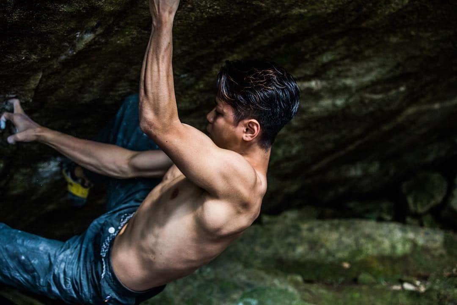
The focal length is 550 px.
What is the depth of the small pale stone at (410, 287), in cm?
517.6
